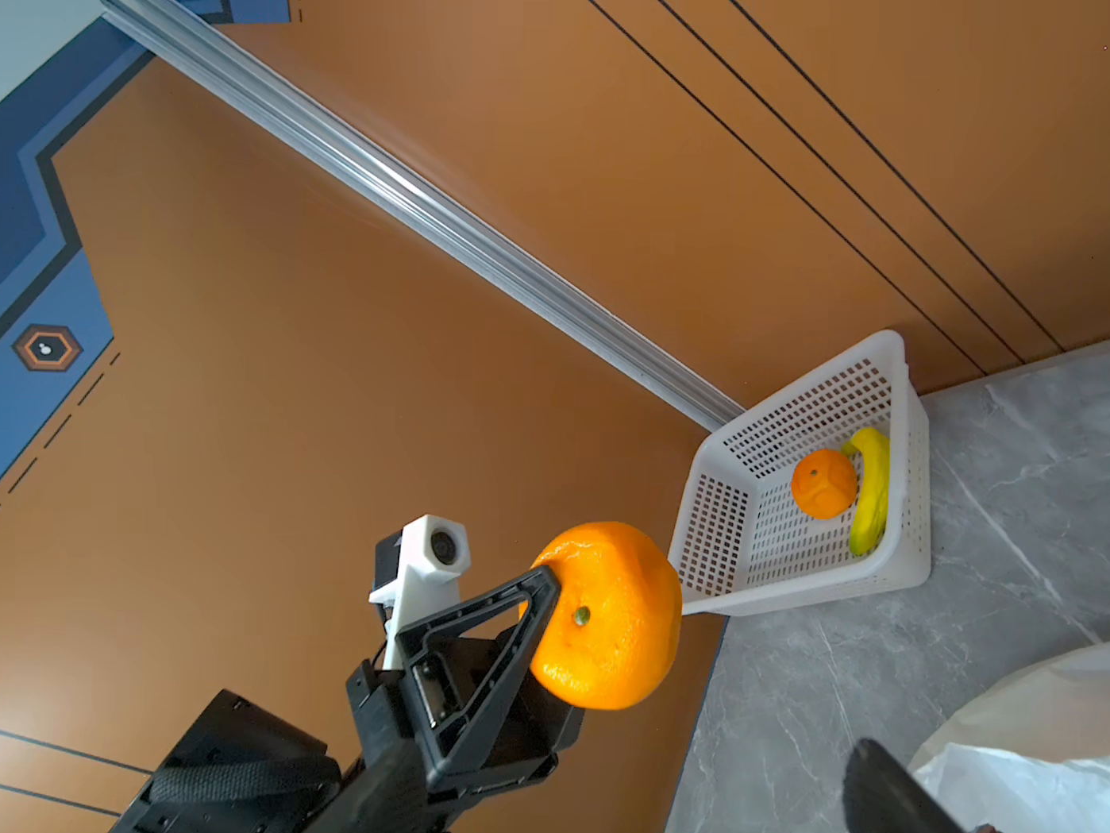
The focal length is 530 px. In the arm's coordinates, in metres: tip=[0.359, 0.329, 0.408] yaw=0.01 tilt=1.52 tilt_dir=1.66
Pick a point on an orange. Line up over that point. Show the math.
Orange: at (605, 653)
Going straight down, the gripper lands: below the picture
Error right in the picture ≈ -0.072 m
Error up in the picture ≈ 0.091 m
Picture right, in the arm's axes = (cos(yaw), sin(yaw)) = (cos(0.01), sin(0.01)) = (1.000, 0.010)
Picture up, in the arm's axes = (-sin(yaw), cos(yaw)) = (-0.010, 1.000)
Move = error right · picture right + error up · picture up = -0.072 · (1.000, 0.010) + 0.091 · (-0.010, 1.000) = (-0.073, 0.090) m
New position = tip + move = (0.359, 0.329) + (-0.073, 0.090) = (0.286, 0.419) m
Distance to move = √((-0.073)² + 0.090²) = 0.116 m
Lined up before moving (within 0.02 m)? 0.116 ≥ 0.02, so no
